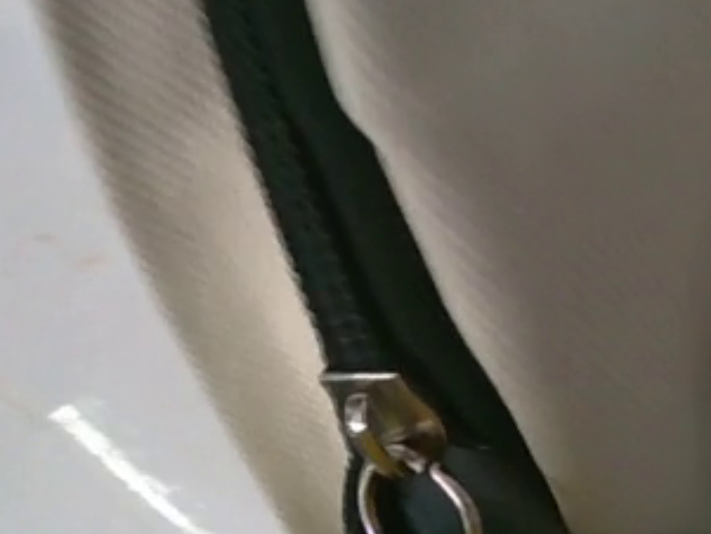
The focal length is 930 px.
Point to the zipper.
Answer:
(242, 100)

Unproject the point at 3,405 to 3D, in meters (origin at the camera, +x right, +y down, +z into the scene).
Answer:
(-0.095, 0.038, 0.257)

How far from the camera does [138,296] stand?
221 millimetres

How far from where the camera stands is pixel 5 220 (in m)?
0.243

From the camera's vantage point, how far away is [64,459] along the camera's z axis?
24.6cm

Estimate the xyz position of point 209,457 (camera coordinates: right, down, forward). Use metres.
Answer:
(-0.034, 0.044, 0.217)

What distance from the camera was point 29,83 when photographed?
9.01 inches

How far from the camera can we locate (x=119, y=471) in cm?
23.5

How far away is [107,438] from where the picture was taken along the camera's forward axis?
236mm

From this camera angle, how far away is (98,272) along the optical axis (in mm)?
227

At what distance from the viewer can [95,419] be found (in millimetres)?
237
